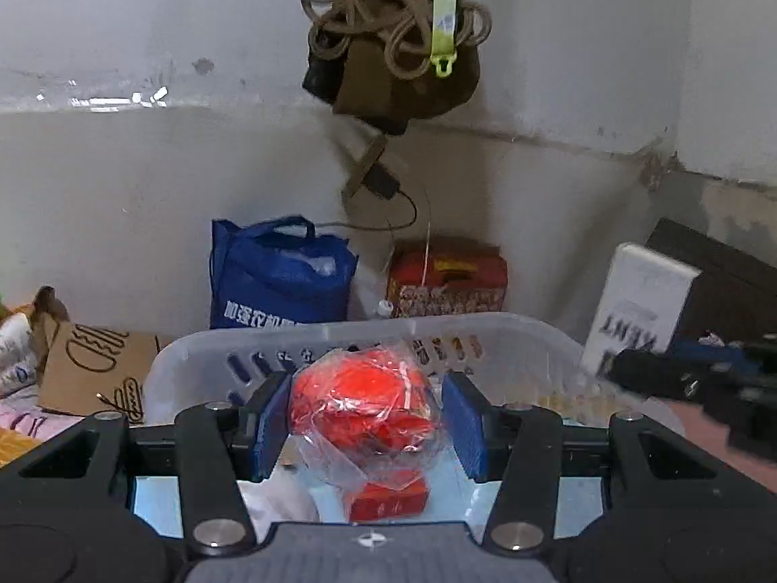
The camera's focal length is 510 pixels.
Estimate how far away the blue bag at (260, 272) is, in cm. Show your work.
True span ~ 26.6 cm
Endpoints: (209, 274), (356, 269)
Span in the image = sqrt((356 - 209)**2 + (274 - 269)**2) = 147 px
Depth = focal length * true span / span in the image = 510 * 26.6 / 147 = 92.3 cm
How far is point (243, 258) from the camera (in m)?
0.858
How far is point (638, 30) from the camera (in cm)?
102.4
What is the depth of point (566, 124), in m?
1.061
